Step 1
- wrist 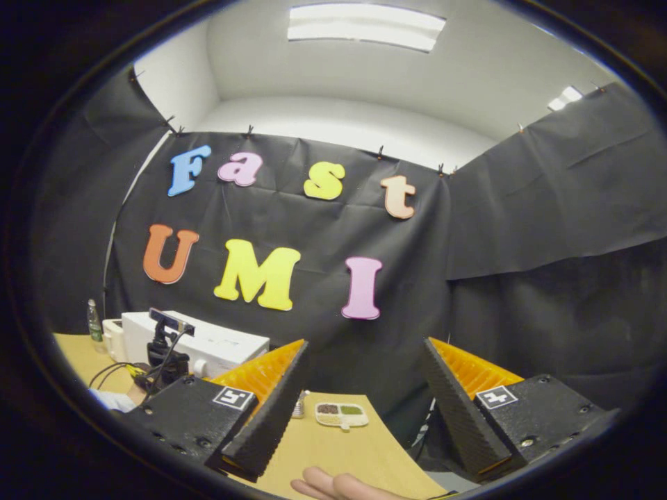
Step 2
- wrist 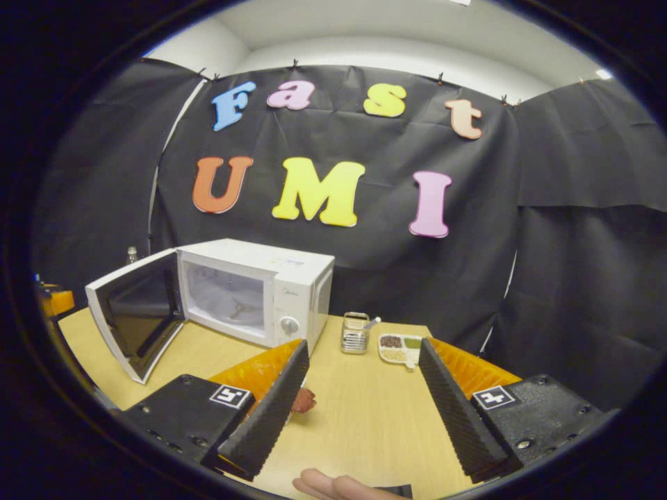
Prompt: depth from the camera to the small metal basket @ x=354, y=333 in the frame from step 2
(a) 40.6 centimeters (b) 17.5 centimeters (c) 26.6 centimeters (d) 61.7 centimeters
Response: d

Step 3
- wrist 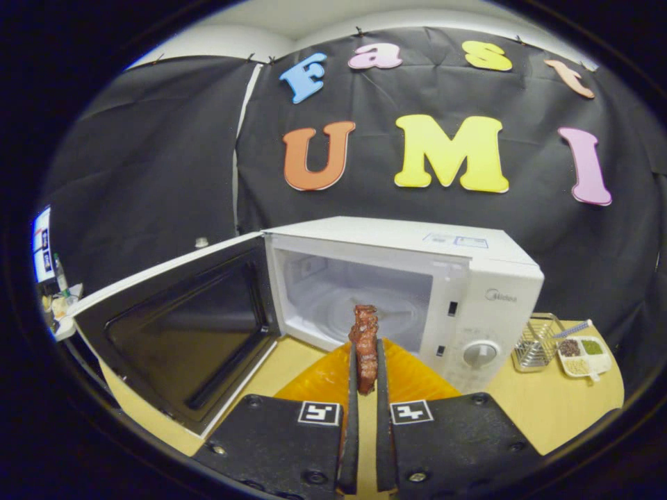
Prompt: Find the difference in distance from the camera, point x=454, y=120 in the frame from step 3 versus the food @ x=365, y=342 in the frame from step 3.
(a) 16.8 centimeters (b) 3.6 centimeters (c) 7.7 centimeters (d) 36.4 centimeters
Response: d

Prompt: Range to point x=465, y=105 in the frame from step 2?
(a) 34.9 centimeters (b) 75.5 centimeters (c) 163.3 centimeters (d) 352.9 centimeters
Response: b

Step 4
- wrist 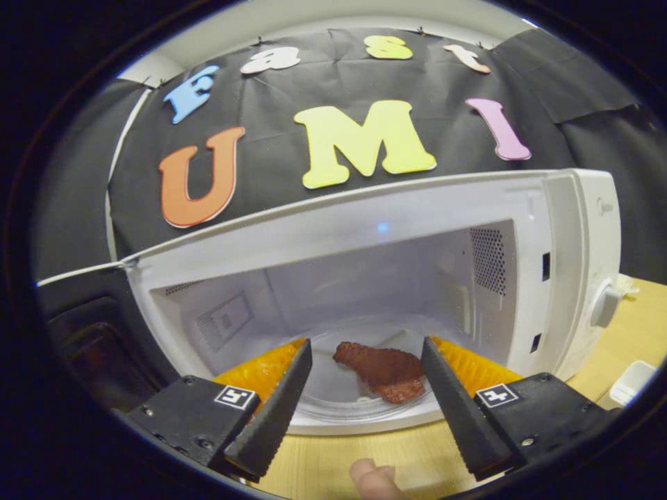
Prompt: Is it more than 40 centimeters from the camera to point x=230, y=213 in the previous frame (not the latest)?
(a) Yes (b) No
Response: a

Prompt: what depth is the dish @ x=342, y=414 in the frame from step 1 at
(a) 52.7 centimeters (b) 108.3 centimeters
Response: a

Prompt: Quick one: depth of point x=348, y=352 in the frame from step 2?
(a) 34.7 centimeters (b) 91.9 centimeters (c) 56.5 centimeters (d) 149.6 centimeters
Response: c

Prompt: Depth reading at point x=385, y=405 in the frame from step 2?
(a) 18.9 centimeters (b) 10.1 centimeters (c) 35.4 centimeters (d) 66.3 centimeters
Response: c

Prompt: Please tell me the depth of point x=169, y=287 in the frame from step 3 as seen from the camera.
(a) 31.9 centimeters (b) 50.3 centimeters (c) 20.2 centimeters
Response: c

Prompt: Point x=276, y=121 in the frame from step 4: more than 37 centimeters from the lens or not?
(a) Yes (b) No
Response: a

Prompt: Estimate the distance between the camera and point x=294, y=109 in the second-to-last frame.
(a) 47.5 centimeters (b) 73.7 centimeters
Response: b

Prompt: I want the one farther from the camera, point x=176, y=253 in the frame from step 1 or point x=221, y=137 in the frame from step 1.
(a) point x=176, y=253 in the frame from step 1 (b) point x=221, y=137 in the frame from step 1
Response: b

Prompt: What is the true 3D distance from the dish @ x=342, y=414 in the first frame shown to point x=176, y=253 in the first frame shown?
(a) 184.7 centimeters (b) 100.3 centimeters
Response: b

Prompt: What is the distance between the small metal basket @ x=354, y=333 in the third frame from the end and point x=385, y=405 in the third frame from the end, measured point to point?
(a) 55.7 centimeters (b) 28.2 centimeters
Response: b

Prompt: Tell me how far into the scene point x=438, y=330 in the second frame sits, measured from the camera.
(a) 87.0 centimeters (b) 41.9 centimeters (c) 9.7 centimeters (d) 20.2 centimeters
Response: a

